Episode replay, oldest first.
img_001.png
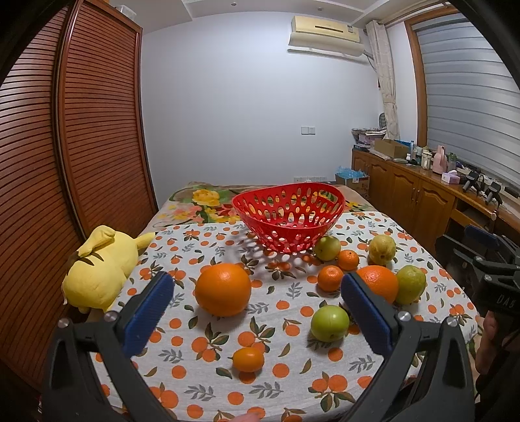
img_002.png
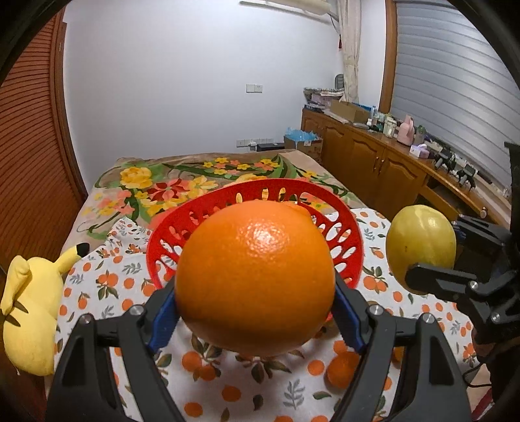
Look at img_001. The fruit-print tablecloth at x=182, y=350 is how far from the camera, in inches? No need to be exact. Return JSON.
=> {"value_in": 8}
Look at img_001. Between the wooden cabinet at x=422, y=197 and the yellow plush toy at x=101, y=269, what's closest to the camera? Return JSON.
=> {"value": "yellow plush toy"}
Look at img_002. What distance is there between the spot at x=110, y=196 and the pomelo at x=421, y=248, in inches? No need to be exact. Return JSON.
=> {"value_in": 45}
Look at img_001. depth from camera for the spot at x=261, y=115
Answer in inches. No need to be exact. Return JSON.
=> {"value_in": 79}
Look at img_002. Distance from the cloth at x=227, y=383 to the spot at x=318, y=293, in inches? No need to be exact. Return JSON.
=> {"value_in": 7}
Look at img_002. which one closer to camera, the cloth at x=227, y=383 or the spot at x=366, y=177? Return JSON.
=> {"value": "cloth at x=227, y=383"}
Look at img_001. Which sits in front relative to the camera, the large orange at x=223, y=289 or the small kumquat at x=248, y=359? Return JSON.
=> {"value": "small kumquat"}
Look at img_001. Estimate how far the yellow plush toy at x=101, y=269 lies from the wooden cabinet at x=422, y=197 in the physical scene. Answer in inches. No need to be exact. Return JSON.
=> {"value_in": 75}
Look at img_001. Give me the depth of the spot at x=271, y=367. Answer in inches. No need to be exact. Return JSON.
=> {"value_in": 8}
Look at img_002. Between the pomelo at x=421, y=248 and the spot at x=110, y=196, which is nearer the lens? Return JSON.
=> {"value": "pomelo at x=421, y=248"}
